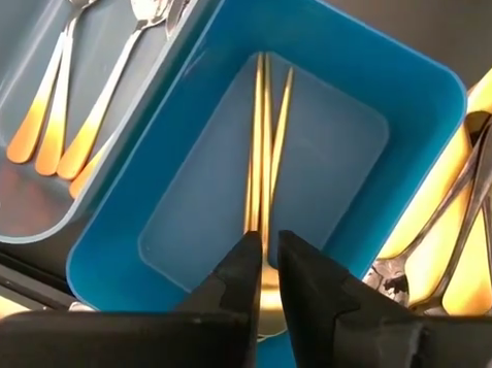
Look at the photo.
[request] Tell me the distance from the camera to the spoon seen at column 146, row 15.
[reply] approx. 22.1 centimeters
[request] Tell me the distance from the camera to the blue bin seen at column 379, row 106.
[reply] approx. 21.3 centimeters
[request] left or right for the blue bin
[reply] right
[request] Relative to my fingertips, how far to the side is the spoon seen at column 146, row 15?
[reply] left by 7.0 centimeters
[request] From the camera's perspective on the wrist, up or down to point at the spoon seen at column 146, row 15?
[reply] up
